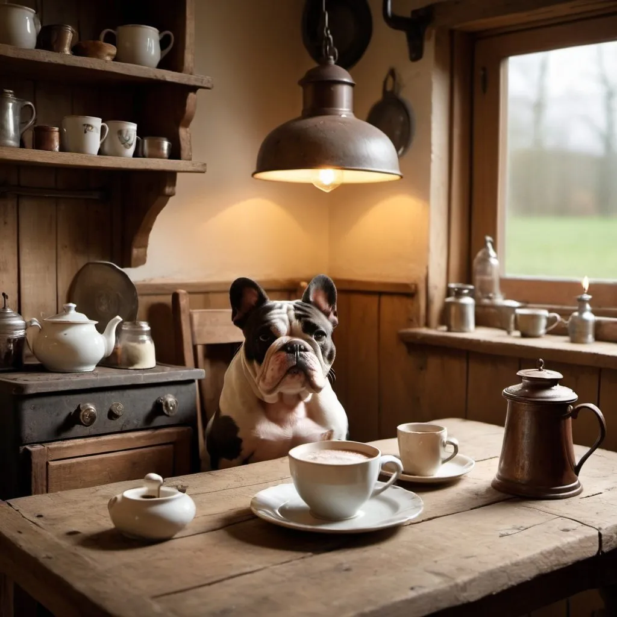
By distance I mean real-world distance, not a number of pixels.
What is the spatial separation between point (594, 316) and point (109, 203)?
5.07ft

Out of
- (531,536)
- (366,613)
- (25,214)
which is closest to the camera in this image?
(366,613)

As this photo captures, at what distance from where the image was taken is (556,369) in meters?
2.27

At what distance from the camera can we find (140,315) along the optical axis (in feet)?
8.38

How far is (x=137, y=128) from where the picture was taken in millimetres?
2467

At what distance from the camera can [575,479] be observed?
1.41 metres

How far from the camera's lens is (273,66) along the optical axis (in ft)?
9.46

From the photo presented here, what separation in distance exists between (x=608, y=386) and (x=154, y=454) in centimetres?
126

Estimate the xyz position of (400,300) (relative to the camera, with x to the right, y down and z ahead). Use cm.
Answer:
(33, -3, 277)

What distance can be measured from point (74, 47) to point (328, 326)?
1.06 metres

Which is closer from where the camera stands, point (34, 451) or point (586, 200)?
point (34, 451)

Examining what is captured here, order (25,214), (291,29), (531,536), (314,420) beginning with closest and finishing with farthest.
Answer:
(531,536) < (314,420) < (25,214) < (291,29)

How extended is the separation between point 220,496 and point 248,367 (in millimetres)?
532

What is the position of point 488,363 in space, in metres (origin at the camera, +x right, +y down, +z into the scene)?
(0.57, 0.17, 2.46)

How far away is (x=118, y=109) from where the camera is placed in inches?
97.7

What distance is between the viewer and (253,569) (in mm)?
1048

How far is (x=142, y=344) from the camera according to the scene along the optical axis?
220 cm

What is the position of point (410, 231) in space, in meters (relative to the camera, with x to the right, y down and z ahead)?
(0.36, -0.27, 2.73)

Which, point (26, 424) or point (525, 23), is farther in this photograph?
point (525, 23)

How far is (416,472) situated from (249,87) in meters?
1.80

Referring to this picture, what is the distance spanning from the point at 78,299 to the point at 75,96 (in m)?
0.63

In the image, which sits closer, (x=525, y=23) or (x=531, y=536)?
(x=531, y=536)

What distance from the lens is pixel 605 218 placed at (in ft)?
7.89
